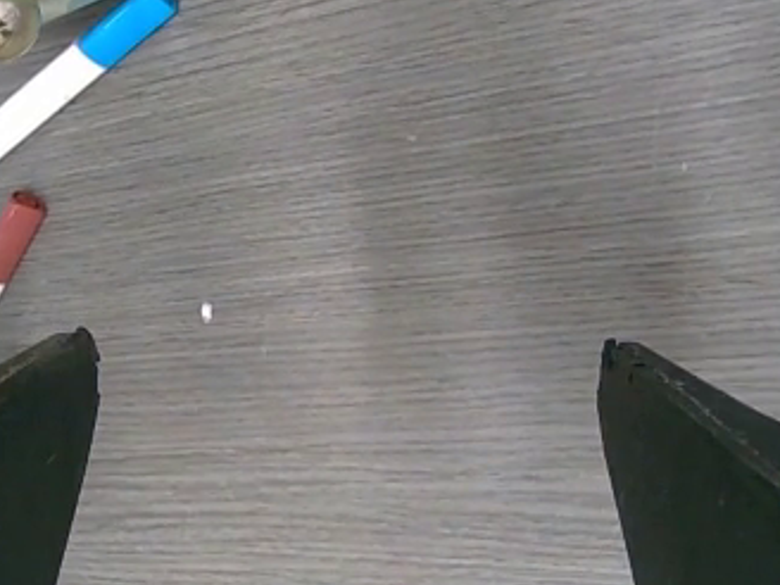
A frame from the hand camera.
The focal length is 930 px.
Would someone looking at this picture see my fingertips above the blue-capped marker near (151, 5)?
No.
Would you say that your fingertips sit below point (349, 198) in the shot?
Yes.
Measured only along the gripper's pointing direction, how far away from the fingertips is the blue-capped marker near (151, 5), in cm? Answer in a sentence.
The gripper's remaining advance to be level with the blue-capped marker near (151, 5) is 14.3 centimeters.
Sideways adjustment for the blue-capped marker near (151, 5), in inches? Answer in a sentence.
Relative to the jaws, the side-to-side position of the blue-capped marker near (151, 5) is 2.3 inches to the left.
